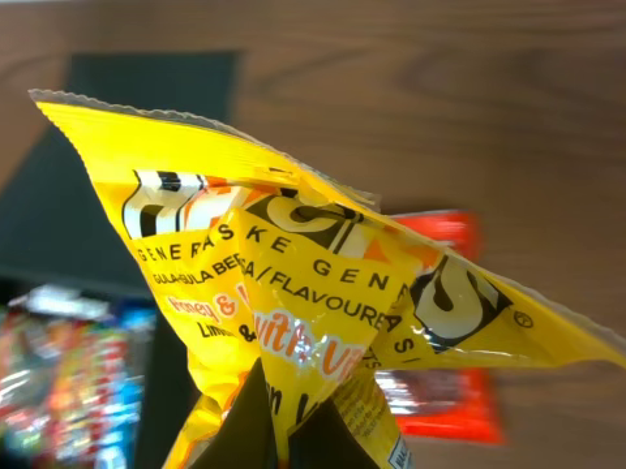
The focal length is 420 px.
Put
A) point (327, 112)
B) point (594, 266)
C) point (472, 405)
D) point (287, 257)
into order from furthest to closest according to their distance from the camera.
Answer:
1. point (327, 112)
2. point (594, 266)
3. point (472, 405)
4. point (287, 257)

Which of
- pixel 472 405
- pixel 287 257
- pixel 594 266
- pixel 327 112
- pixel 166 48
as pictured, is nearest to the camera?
pixel 287 257

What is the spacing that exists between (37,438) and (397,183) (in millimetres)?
379

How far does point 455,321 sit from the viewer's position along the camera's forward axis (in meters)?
0.099

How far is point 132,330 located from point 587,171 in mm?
383

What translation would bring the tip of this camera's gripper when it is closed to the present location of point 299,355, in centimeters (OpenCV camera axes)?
(0.6, -1.2, -1.6)

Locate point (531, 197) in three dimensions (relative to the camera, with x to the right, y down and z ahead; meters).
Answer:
(0.172, -0.029, 0.349)

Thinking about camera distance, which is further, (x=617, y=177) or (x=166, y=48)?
(x=166, y=48)

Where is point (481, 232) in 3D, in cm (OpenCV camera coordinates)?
(13.4, -0.2, 34.9)

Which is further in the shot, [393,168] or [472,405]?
[393,168]

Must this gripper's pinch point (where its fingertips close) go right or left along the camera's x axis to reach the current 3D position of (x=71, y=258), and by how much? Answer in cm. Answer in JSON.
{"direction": "left", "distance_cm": 18.3}

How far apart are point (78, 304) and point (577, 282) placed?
0.414 meters

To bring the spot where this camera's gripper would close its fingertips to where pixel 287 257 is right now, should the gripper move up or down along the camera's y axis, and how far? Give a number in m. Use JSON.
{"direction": "up", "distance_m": 0.030}

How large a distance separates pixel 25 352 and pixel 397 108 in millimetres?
396

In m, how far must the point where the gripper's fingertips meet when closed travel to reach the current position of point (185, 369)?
0.278

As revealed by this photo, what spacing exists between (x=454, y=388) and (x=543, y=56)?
0.916ft

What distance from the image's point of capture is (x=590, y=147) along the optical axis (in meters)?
0.349

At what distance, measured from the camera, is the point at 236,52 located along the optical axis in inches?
16.06

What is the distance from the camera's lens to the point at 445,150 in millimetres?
364

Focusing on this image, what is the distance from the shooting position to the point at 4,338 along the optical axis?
14.01 inches

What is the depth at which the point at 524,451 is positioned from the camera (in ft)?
1.051

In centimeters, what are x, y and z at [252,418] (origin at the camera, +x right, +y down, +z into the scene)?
(-1.0, 2.9, 6.7)

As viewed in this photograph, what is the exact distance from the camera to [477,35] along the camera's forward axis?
37.7 centimetres

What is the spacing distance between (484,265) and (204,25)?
34.9cm

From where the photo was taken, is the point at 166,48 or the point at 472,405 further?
the point at 166,48

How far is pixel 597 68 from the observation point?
0.358 meters

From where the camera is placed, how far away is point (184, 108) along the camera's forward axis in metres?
0.403
